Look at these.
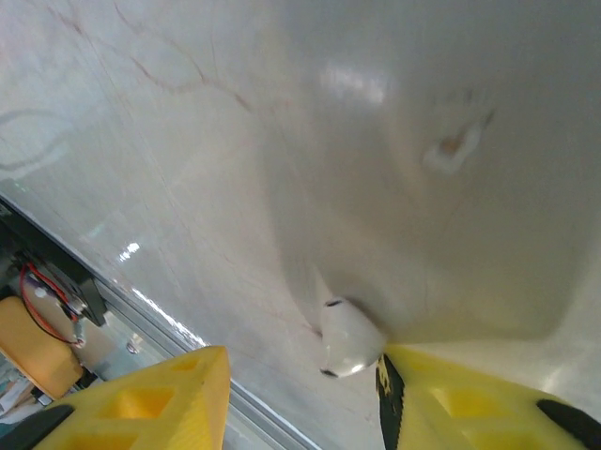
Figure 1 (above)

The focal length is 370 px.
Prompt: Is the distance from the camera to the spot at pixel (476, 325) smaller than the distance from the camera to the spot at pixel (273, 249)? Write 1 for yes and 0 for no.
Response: 1

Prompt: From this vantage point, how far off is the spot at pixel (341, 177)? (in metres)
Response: The camera is 0.067 m from the spot at pixel (341, 177).

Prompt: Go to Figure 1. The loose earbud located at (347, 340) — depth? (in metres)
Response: Around 0.087 m.

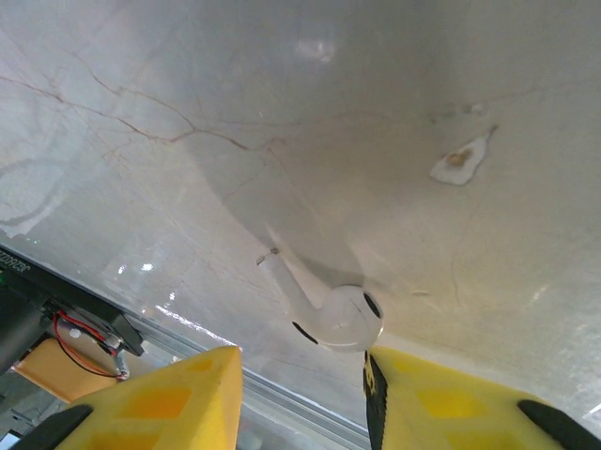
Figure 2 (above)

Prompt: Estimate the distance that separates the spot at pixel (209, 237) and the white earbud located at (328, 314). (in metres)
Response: roughly 0.040 m

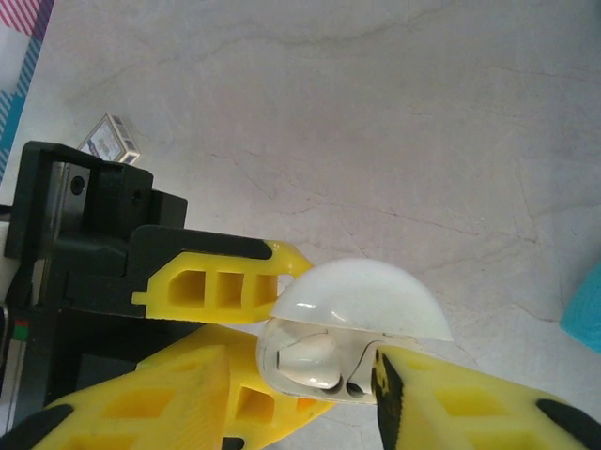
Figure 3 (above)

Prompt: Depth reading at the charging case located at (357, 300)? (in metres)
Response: That's 0.085 m.

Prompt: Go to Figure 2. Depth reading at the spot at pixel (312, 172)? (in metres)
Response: About 0.067 m from the camera.

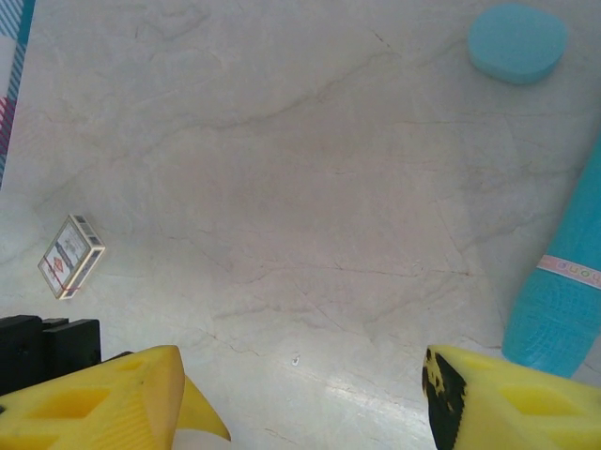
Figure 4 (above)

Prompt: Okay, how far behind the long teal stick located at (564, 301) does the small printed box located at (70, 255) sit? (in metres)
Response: That's about 0.225 m.

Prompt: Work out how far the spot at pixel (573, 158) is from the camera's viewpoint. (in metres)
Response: It's 0.242 m away.

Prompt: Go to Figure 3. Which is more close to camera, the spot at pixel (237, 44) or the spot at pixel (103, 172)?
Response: The nearer one is the spot at pixel (103, 172).

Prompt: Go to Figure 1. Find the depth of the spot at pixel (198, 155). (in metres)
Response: That's 0.088 m.

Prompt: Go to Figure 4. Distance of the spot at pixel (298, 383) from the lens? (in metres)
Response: I'd say 0.321 m.

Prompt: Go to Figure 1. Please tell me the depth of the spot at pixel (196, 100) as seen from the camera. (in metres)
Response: The spot at pixel (196, 100) sits about 0.077 m away.

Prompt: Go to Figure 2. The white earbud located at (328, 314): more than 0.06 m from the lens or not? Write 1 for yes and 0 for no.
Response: 1

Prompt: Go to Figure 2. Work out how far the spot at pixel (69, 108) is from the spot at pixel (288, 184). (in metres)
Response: I get 0.058 m.

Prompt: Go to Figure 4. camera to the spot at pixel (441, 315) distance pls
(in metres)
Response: Looks like 0.274 m.

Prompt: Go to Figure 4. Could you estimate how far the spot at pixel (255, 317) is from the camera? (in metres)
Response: It's about 0.342 m away.

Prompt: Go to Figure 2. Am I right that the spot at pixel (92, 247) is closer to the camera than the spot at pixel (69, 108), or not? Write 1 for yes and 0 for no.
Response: 0

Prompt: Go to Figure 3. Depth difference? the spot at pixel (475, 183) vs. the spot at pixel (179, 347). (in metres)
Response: Around 0.151 m deeper.

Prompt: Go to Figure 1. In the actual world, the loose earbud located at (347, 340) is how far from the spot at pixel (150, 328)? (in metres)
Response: I'd say 0.174 m.

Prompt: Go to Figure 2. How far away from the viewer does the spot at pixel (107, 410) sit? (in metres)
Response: 0.062 m or so.

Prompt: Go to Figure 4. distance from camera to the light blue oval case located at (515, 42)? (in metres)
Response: Roughly 0.239 m from the viewpoint.

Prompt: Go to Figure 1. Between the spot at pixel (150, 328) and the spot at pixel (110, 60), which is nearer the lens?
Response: Going with the spot at pixel (110, 60).

